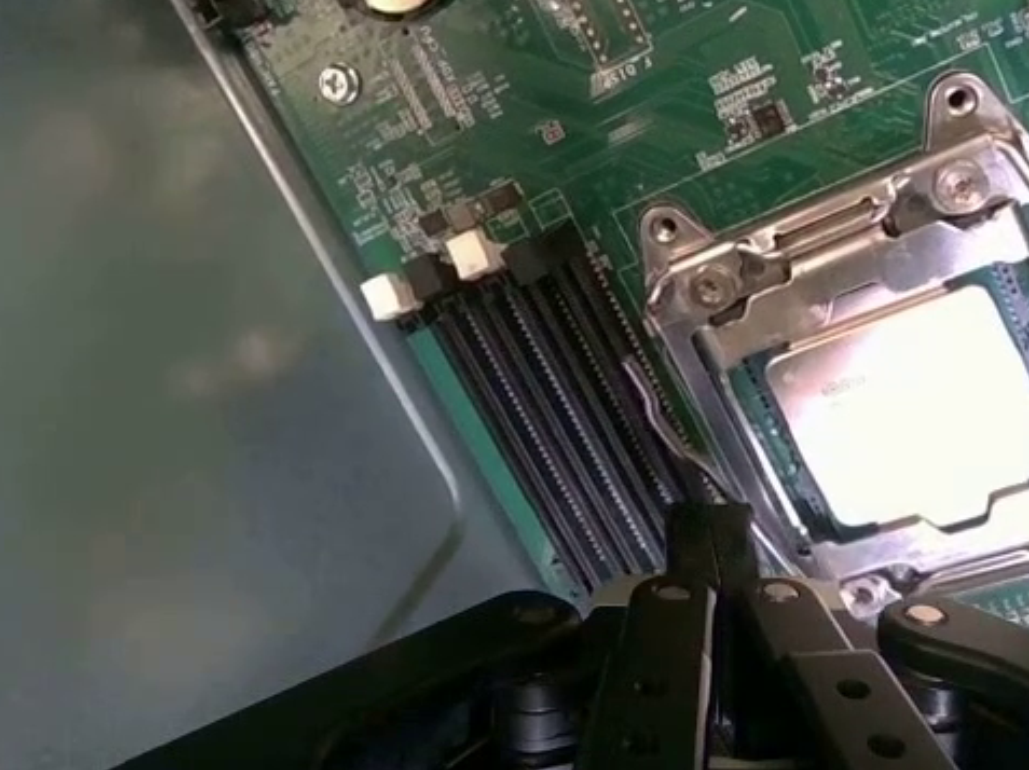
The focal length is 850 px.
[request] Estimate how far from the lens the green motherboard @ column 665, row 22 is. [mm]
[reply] 149
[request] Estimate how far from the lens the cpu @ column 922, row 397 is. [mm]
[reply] 150
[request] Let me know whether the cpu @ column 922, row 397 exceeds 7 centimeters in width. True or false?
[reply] False.
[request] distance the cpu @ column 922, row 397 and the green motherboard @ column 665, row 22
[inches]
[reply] 3
